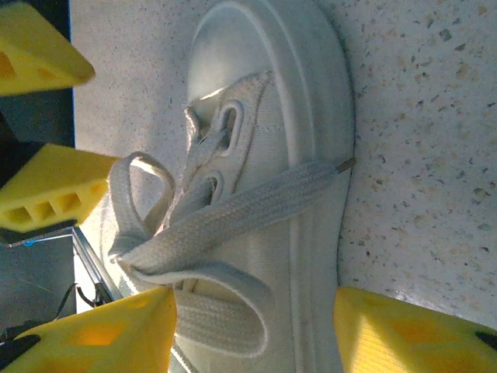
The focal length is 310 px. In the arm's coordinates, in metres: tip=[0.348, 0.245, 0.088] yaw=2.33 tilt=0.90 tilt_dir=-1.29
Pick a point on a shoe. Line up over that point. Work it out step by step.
Shoe: at (244, 248)
Where the gripper would land: (375, 251)
Error right in the image ~ -0.026 m
Error up in the image ~ 0.009 m
Image right, in the arm's axes = (cos(yaw), sin(yaw)) = (cos(2.33), sin(2.33)) = (-0.688, 0.725)
Image up, in the arm's axes = (-sin(yaw), cos(yaw)) = (-0.725, -0.688)
Move = error right * image right + error up * image up = -0.026 * (-0.688, 0.725) + 0.009 * (-0.725, -0.688) = (0.011, -0.025) m
New position = tip + move = (0.348, 0.245) + (0.011, -0.025) = (0.359, 0.220) m
Distance to move = sqrt(0.011**2 + (-0.025)**2) = 0.027 m
Already lined up (within 0.02 m)? 0.027 >= 0.02, so no
